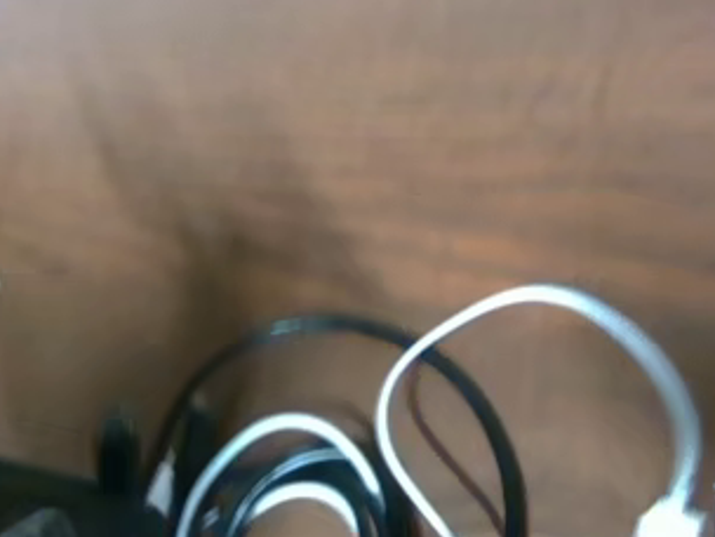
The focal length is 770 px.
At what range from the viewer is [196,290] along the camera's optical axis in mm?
329

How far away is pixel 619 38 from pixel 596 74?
0.017 m

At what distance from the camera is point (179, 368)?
31.4cm

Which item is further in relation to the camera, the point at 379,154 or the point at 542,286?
the point at 379,154

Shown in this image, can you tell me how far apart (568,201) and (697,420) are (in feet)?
0.293

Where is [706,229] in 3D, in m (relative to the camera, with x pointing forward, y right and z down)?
(0.245, 0.113, -0.012)

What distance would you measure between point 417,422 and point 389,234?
78 millimetres

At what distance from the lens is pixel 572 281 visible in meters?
0.257

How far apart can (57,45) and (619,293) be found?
0.373 m

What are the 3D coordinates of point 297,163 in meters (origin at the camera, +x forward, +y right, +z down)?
(0.338, -0.026, -0.045)

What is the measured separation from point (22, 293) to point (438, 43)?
9.17 inches

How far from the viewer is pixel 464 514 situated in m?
0.237

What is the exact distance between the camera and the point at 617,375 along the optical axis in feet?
0.774

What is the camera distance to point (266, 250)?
322 mm

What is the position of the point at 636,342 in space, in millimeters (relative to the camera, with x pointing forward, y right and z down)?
(238, 88, 24)

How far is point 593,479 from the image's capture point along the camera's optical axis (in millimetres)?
225

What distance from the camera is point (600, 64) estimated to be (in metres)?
0.292

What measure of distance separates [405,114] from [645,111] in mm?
97

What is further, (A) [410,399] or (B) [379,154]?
(B) [379,154]

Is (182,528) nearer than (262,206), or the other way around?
(182,528)

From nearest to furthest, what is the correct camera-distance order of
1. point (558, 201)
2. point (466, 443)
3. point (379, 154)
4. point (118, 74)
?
point (466, 443)
point (558, 201)
point (379, 154)
point (118, 74)

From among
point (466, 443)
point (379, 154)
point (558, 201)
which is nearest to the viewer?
point (466, 443)

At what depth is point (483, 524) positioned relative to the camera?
0.233 m
